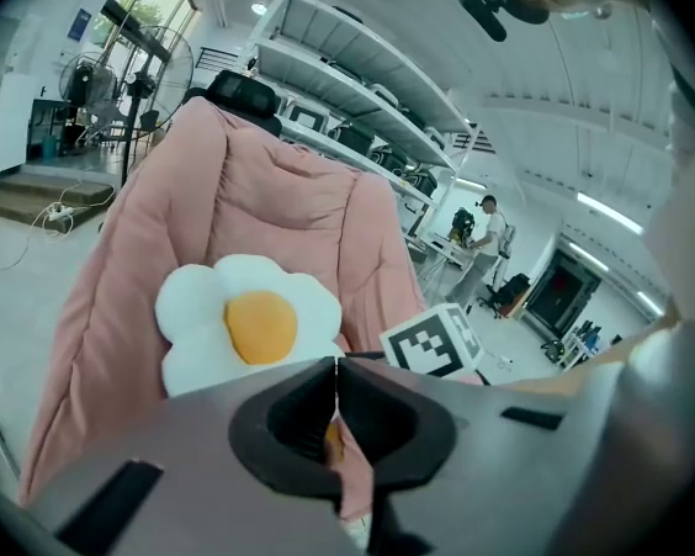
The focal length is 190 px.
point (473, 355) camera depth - 0.139 meters
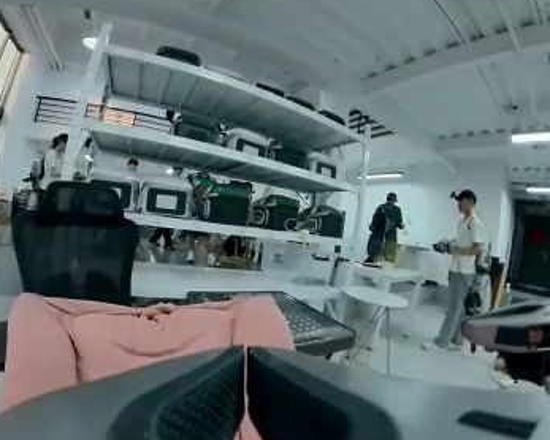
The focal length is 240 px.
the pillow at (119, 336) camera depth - 0.405 meters
